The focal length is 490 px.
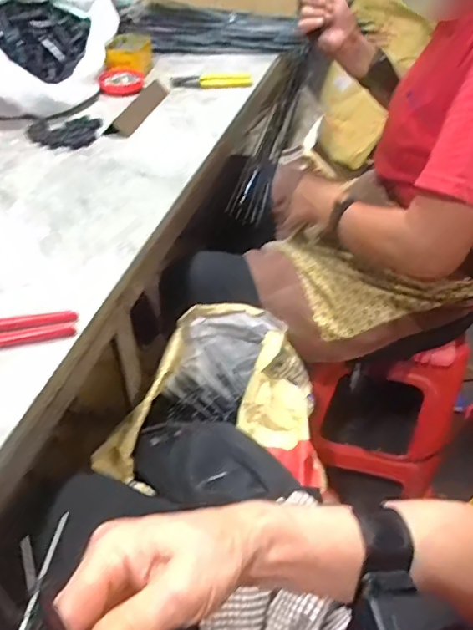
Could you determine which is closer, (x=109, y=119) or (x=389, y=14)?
(x=109, y=119)

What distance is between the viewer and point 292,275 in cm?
79.7

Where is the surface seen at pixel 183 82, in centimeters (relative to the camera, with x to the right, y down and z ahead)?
(-10.7, -46.9, 98.5)

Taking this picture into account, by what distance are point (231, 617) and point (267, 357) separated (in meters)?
0.380

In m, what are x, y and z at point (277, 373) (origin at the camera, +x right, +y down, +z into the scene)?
(0.066, 0.095, 0.800)

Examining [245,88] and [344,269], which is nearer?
[344,269]

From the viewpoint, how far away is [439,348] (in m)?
0.880

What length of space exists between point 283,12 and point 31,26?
0.655 m

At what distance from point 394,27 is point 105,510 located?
212.2 cm

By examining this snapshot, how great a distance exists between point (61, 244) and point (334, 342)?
1.455 feet

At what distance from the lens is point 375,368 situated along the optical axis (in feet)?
2.999

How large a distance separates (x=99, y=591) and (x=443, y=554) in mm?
222

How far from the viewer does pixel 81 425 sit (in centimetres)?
91.7

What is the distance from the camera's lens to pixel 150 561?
0.254 metres

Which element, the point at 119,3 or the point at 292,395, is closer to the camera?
the point at 292,395

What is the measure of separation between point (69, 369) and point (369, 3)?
2.235m

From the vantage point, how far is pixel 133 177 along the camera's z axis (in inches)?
29.35

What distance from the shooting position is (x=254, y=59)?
1133mm

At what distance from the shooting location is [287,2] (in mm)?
1246

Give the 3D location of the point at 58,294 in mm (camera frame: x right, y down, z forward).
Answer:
(-197, -23, 541)

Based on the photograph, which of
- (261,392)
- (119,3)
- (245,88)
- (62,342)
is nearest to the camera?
(62,342)

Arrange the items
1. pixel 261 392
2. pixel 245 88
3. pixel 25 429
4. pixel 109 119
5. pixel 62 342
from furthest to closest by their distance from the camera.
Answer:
pixel 245 88 → pixel 109 119 → pixel 261 392 → pixel 62 342 → pixel 25 429

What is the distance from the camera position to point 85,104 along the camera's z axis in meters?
0.881
